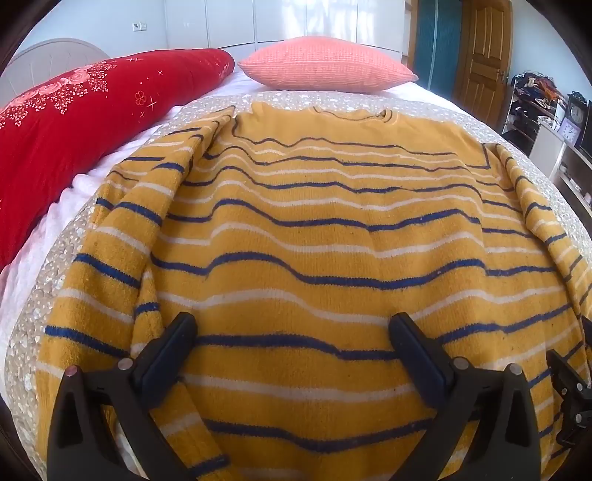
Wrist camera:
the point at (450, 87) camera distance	222 centimetres
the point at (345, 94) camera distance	44 centimetres
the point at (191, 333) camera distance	8 centimetres
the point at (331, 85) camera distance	45 centimetres
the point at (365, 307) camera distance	10 centimetres
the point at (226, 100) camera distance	42 centimetres
